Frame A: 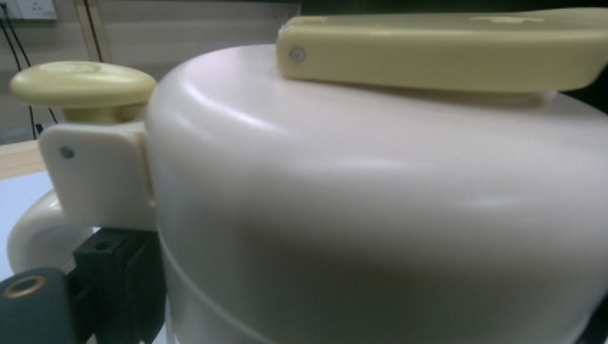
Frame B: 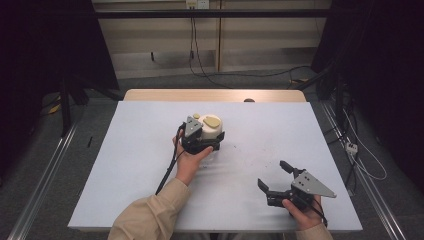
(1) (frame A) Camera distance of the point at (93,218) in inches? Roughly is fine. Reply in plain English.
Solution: 3 inches, roughly.
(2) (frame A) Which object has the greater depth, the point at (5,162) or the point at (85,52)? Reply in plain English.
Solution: The point at (85,52) is farther.
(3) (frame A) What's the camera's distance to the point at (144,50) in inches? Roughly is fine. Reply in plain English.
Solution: Its depth is about 47 inches.
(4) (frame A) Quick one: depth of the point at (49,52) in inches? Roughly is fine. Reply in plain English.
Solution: Roughly 40 inches from the viewpoint.
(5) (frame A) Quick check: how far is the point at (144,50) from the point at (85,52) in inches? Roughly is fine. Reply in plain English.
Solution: They're about 8 inches apart.
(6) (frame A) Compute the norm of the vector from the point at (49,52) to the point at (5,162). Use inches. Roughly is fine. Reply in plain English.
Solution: Around 41 inches.
